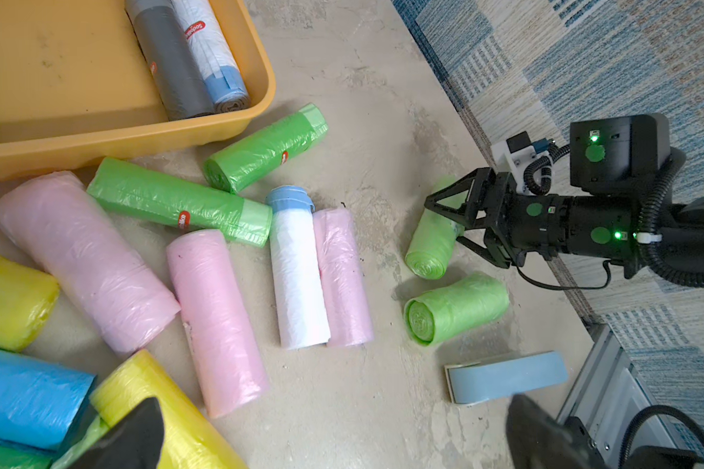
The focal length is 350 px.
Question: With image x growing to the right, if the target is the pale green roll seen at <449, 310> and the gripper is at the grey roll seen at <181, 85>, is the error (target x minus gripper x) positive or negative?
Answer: positive

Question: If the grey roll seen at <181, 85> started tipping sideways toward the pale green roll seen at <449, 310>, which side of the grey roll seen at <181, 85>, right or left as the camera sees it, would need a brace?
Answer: right

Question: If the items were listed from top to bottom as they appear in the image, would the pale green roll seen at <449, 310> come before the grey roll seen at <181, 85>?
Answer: no

